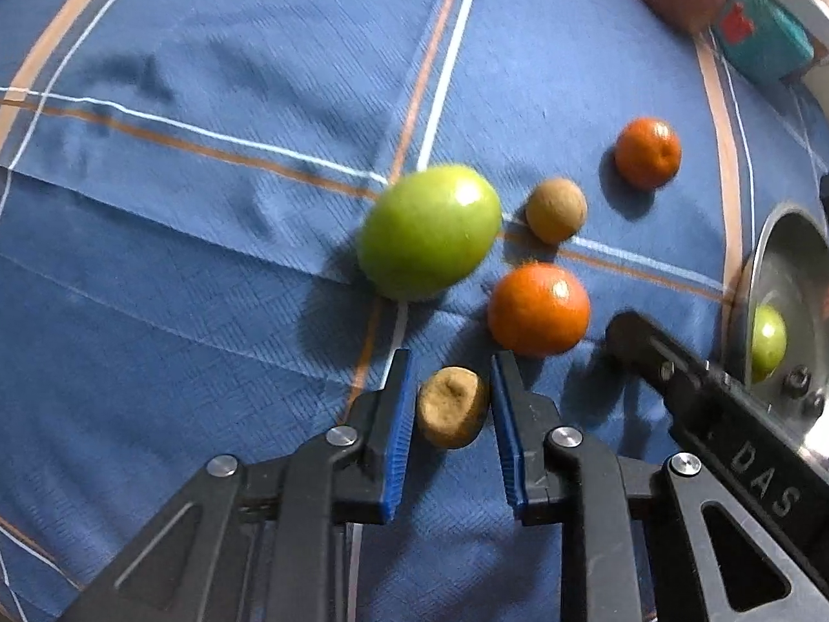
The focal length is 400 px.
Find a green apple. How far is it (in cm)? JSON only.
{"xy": [436, 223], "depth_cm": 11.9}
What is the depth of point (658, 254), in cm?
18.7
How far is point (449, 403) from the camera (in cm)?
11.2
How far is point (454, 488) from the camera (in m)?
0.134
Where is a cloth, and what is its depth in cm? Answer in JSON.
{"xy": [167, 129], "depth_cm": 12.7}
